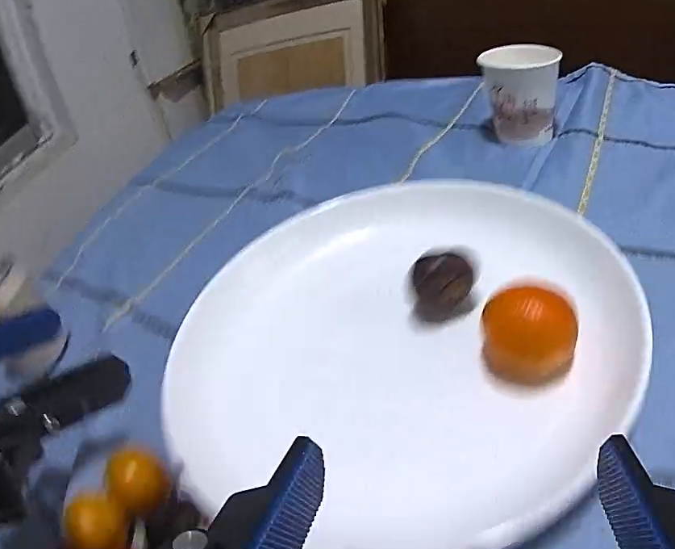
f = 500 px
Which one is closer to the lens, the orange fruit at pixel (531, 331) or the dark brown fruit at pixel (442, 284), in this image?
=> The orange fruit
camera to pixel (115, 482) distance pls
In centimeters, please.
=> 22.5cm
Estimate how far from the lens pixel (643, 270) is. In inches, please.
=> 10.5in
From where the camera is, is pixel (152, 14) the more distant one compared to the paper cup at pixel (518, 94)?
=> Yes
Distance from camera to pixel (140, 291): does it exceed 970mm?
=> No
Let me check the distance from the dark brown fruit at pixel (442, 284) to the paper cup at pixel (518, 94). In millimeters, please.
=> 220mm
